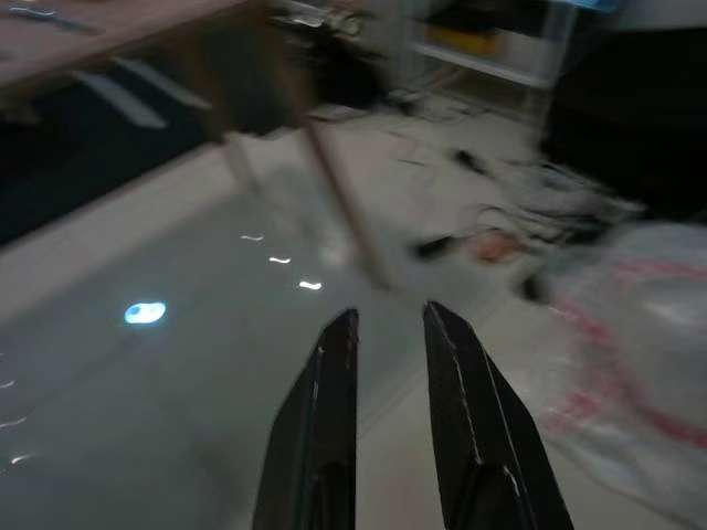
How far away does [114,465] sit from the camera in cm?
87.2

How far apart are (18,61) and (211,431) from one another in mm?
688

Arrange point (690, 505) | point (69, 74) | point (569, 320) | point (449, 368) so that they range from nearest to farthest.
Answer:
point (449, 368) → point (69, 74) → point (690, 505) → point (569, 320)

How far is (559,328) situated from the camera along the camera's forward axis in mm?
939

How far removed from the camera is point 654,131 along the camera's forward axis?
1020 mm

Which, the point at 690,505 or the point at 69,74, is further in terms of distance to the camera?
the point at 690,505

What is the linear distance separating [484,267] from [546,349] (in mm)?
255

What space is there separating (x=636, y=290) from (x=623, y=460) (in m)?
0.29

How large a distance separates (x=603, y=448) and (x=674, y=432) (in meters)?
0.11

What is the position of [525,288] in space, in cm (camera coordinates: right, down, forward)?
(38.8, 5.7, 103.9)

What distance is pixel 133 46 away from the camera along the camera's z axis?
0.52m

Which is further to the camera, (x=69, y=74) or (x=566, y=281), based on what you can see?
(x=566, y=281)

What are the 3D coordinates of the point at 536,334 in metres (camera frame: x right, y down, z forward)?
(0.381, 0.149, 0.955)

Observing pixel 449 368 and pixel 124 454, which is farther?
pixel 124 454

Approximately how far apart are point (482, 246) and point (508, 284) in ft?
0.42

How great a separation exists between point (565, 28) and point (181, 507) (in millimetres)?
1430

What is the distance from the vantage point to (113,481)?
0.85 m

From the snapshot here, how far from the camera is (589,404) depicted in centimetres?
82.7

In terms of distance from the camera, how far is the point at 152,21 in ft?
1.85

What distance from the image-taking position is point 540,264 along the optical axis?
1.07 metres

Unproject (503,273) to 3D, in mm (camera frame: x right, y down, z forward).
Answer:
(350, 22, 1080)

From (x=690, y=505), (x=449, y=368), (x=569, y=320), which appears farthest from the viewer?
(x=569, y=320)

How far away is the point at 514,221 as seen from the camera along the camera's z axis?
3.899ft
